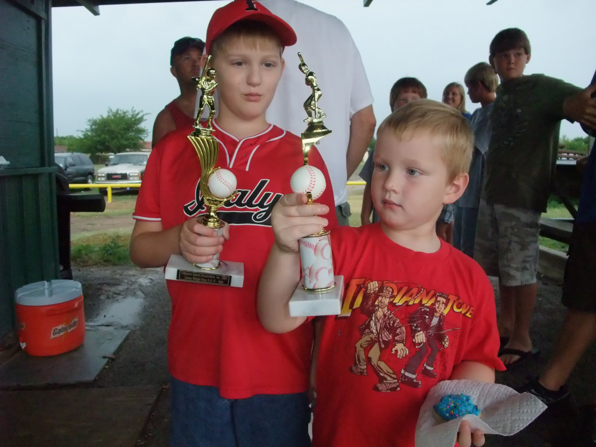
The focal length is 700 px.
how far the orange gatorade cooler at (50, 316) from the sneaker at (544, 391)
Roughly 2781 mm in a straight line.
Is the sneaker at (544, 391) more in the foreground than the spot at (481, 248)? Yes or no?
yes
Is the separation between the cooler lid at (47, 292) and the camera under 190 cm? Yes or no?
no
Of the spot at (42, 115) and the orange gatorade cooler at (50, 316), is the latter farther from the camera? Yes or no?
no
